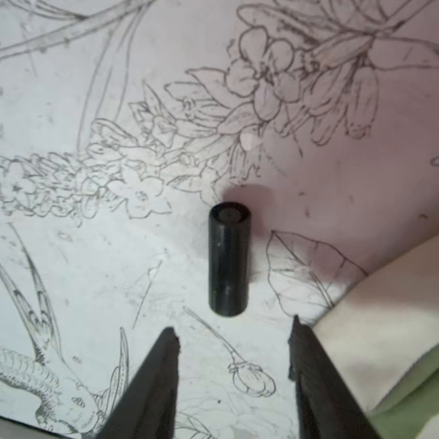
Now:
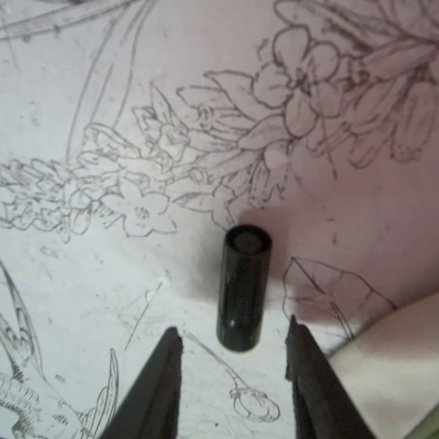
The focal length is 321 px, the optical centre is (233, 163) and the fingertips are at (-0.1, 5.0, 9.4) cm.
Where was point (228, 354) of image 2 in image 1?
[223, 324]
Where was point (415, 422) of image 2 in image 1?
[392, 383]
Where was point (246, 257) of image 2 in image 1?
[228, 226]
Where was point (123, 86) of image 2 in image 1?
[121, 85]
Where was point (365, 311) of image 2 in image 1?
[341, 280]
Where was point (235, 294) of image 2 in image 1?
[222, 265]
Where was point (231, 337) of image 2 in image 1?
[221, 303]
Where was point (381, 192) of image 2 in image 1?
[342, 166]
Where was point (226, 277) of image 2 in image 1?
[214, 249]
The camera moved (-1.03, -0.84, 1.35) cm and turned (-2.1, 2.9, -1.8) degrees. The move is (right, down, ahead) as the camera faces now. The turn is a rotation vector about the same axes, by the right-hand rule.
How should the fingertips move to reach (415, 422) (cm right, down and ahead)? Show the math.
Same point in image 1: (392, 383)
Lens distortion: small
Without the rotation = (392, 383) rotated by (2.1, -2.9, 1.8) degrees = (362, 366)
Parallax in y = 366 - 422 = -56 px
Pixels from centre = 366 - 163 = 203 px
Depth = (focal length · move down - pixels from centre · move ahead) / parallax = (321 · (-0.84) - 203 · 1.35) / (-56) = (-269.64 - 274.05) / (-56) = -543.69 / (-56) = 9.7 cm
Right of the camera ≈ 5.5 cm
Down from the camera ≈ 7.4 cm
Offset = (right, down, depth) - fingertips = (5.5, 7.4, 9.7) - (-0.1, 5.0, 9.4) = (5.6, 2.4, 0.3) cm
Between the fingers? no
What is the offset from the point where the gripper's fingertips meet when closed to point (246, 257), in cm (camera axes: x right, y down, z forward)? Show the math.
Same point in image 1: (228, 226)
Lens distortion: small
Without the rotation = (228, 226) rotated by (2.1, -2.9, 1.8) degrees = (210, 214)
Parallax in y = 214 - 257 = -43 px
Pixels from centre = 214 - 163 = 51 px
Depth = (focal length · move down - pixels from centre · move ahead) / parallax = (321 · (-0.84) - 51 · 1.35) / (-43) = (-269.64 - 68.85) / (-43) = -338.49 / (-43) = 7.9 cm
Right of the camera = (x - centre x) · depth / focal length = (246 - 233) · 7.9 / 321 = 0.3 cm
Down from the camera = (y - centre y) · depth / focal length = (257 - 163) · 7.9 / 321 = 2.3 cm
Offset = (right, down, depth) - fingertips = (0.3, 2.3, 7.9) - (-0.1, 5.0, 9.4) = (0.4, -2.7, -1.5) cm
Between the fingers? no
